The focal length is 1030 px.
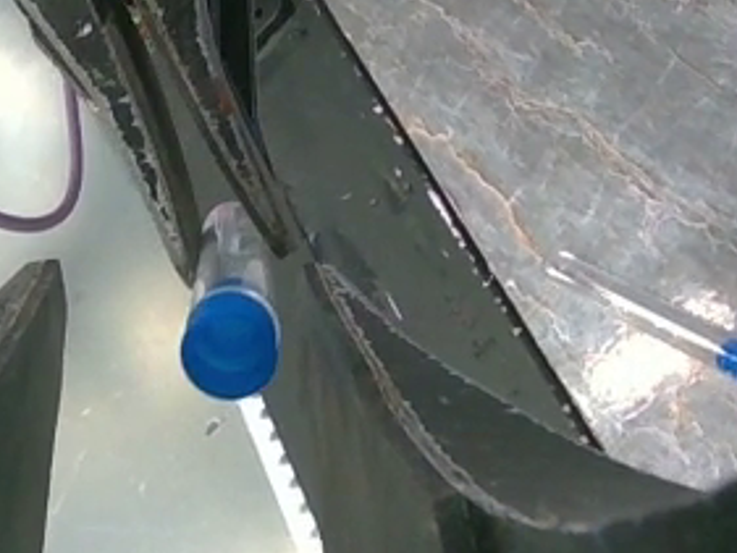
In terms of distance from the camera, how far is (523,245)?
0.395m

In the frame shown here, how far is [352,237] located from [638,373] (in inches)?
5.08

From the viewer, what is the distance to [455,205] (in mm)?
415

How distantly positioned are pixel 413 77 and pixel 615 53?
8.7 centimetres

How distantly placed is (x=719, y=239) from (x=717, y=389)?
0.156ft

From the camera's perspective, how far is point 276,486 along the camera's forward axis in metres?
0.441

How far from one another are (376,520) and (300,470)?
350mm

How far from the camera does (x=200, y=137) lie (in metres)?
0.180

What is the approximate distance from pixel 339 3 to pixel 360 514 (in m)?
0.395

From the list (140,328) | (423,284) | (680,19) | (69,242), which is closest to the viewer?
(680,19)

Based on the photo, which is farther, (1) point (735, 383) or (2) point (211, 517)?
(2) point (211, 517)

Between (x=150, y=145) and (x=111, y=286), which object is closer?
(x=150, y=145)

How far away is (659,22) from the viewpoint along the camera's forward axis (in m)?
0.377

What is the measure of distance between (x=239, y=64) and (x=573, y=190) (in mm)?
212

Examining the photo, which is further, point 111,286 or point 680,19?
point 111,286

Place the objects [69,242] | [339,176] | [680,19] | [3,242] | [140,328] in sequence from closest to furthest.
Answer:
[680,19]
[339,176]
[140,328]
[69,242]
[3,242]

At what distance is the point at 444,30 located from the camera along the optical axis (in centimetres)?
42.9

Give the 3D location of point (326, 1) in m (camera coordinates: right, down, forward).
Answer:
(-0.019, -0.128, 0.470)

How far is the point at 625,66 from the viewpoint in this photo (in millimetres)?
381

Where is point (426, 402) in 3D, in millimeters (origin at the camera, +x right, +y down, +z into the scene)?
(5, 11, 97)

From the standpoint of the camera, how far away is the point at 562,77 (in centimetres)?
39.5

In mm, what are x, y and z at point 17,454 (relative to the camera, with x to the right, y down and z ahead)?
(-35, 18, 102)

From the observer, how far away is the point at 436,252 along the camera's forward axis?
1.362ft
